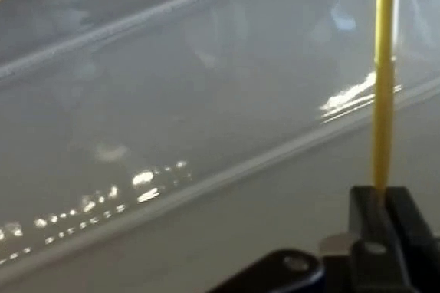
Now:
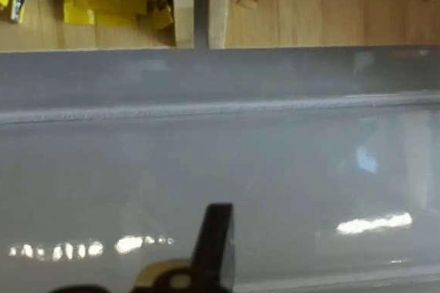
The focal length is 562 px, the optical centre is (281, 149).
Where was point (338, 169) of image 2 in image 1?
[264, 41]
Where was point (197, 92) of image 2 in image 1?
[102, 13]
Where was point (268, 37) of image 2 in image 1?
out of view
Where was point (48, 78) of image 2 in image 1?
out of view
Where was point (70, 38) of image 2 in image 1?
out of view
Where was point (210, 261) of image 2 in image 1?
on the gripper
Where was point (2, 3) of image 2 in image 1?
out of view
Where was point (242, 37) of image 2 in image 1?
out of view
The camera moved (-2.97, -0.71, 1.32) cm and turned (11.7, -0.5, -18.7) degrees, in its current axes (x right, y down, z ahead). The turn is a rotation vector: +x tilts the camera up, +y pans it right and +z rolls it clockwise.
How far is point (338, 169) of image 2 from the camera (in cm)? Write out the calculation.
Match in image 1: (264, 41)
Lens distortion: small
Without the rotation = (264, 41) rotated by (-11.7, 0.5, 18.7) degrees = (286, 156)
Disparity in x = 286 - 338 = -52 px
Pixels from centre = 286 - 281 = 5 px
Depth = (focal length * move right - pixels from centre * move ahead) / disparity = (562 * (-2.97) - 5 * 1.32) / (-52) = (-1669.14 - 6.6) / (-52) = -1675.74 / (-52) = 32.2 cm
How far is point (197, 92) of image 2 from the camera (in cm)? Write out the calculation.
Match in image 1: (102, 13)
Lens distortion: small
Without the rotation = (102, 13) rotated by (-11.7, 0.5, 18.7) degrees = (147, 82)
Disparity in x = 147 - 197 = -50 px
Pixels from centre = 147 - 281 = -134 px
Depth = (focal length * move right - pixels from centre * move ahead) / disparity = (562 * (-2.97) - (-134) * 1.32) / (-50) = (-1669.14 - (-176.88)) / (-50) = -1492.26 / (-50) = 29.8 cm
